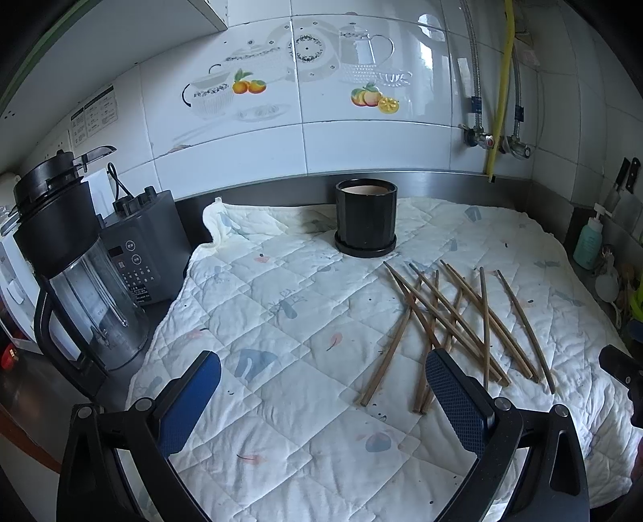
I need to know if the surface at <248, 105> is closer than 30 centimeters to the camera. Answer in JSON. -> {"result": false}
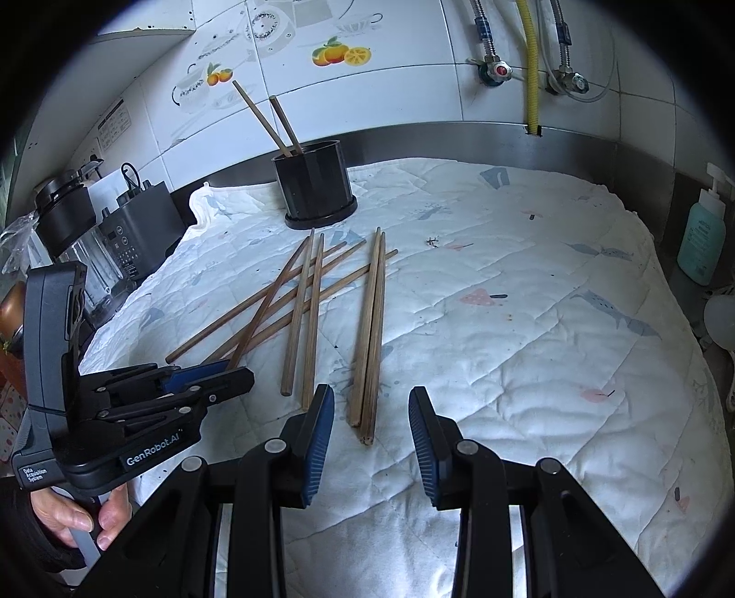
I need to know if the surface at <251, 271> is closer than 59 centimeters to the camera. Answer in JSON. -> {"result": true}
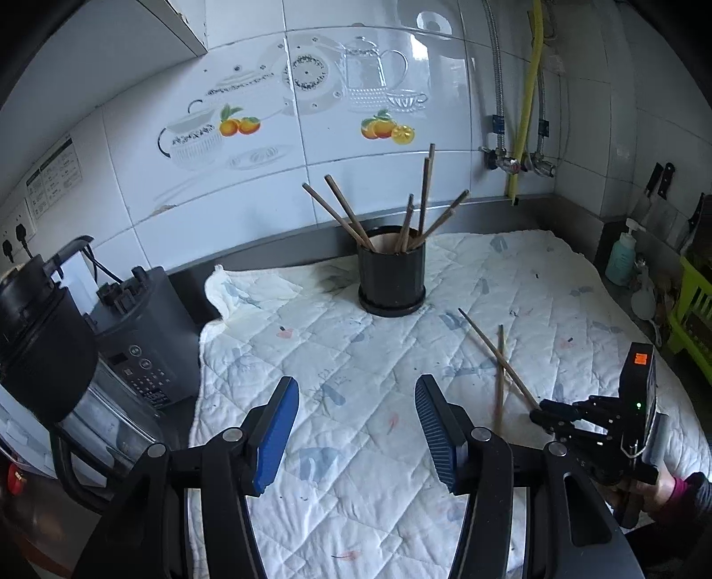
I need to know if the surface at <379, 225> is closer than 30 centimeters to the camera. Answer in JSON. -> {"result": false}
